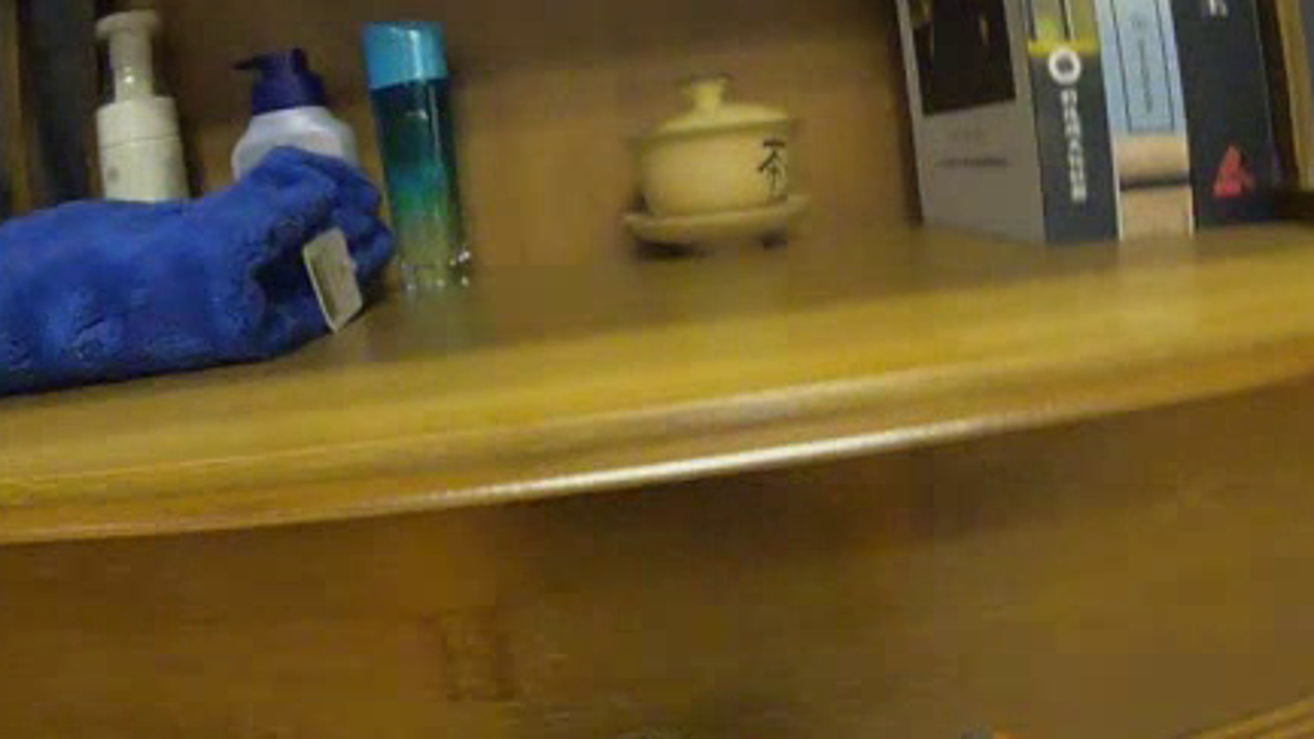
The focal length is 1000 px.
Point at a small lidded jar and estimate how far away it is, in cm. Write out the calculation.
Position in the image: (713, 165)
Opposite edges: (637, 174), (794, 156)
Size in the image = √((794 - 637)² + (174 - 156)²) = 158 px
Actual size ≈ 7.2 cm
Depth = focal length · actual size / size in the image = 1000 · 7.2 / 158 = 45.6 cm
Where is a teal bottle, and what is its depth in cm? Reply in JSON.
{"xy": [415, 153], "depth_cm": 46.2}
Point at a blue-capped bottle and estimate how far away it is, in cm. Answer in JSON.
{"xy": [293, 107], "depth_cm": 45.1}
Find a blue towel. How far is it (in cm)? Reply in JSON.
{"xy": [114, 287], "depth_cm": 27.0}
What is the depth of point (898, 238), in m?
0.432
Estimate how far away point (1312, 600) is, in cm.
19.4
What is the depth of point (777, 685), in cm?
18.1
